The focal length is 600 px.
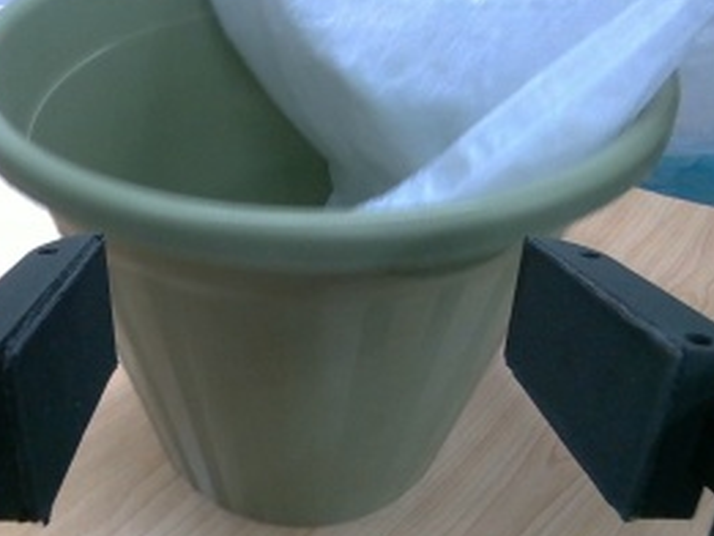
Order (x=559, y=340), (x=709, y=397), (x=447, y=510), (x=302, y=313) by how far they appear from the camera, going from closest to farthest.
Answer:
(x=709, y=397) → (x=559, y=340) → (x=302, y=313) → (x=447, y=510)

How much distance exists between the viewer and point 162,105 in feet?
0.887

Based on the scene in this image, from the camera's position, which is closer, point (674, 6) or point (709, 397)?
point (709, 397)

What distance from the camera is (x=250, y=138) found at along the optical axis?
0.306m

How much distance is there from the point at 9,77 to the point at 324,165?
6.69 inches

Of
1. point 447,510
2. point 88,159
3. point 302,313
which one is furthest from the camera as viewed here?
point 447,510

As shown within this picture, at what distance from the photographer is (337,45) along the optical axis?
0.215 m

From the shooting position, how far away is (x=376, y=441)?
21.7 cm

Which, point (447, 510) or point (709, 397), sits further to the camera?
point (447, 510)

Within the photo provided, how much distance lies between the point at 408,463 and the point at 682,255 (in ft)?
0.948

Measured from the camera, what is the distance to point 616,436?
0.086 m

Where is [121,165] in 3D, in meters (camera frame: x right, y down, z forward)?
(-0.105, -0.046, 0.256)

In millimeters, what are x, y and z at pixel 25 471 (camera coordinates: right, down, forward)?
(-42, 26, 70)

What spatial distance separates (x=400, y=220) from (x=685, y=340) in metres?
0.059

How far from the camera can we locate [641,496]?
0.082 m

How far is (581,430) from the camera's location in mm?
94

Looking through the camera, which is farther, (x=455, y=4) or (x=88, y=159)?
(x=88, y=159)

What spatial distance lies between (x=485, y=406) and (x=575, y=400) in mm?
244

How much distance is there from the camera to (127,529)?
25.8 cm

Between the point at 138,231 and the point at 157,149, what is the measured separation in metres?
0.165

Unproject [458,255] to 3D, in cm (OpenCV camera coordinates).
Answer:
(2.1, -0.3, 13.2)

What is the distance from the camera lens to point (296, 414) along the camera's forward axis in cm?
19.2

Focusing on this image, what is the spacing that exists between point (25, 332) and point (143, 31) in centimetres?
21.9
